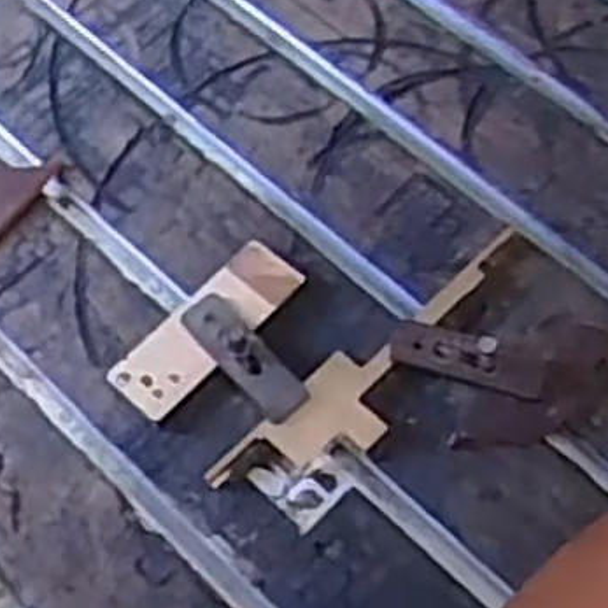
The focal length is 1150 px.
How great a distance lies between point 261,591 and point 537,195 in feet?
1.045

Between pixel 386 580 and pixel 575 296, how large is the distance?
0.223 meters

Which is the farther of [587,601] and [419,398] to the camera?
[419,398]

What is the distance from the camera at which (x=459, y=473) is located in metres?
0.684

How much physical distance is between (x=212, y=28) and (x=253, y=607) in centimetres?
43.3

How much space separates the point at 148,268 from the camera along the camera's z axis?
2.575ft

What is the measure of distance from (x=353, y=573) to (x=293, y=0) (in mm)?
439

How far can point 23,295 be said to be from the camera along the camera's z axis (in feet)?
2.550

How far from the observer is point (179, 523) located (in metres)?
0.693

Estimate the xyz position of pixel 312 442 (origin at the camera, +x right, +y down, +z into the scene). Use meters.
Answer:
(0.006, 0.084, 0.698)

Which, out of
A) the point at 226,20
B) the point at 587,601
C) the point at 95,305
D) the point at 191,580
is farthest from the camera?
the point at 226,20

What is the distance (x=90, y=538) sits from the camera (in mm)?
691

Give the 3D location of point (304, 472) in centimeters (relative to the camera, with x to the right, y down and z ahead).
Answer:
(0.1, 10.1, 69.4)

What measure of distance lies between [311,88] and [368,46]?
5.4 cm

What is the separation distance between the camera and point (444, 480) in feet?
2.242

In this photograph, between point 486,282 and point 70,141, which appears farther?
point 70,141

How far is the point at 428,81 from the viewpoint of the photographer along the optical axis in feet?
2.683

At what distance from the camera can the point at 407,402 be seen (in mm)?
706

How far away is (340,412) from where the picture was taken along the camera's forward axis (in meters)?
0.702

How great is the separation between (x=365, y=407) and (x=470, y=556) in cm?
11.2

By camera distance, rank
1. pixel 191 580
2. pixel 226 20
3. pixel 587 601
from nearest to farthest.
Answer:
pixel 587 601 → pixel 191 580 → pixel 226 20

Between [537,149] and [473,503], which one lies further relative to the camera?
[537,149]

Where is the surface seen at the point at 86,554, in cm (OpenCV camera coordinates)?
(-12.6, 14.7, 68.7)
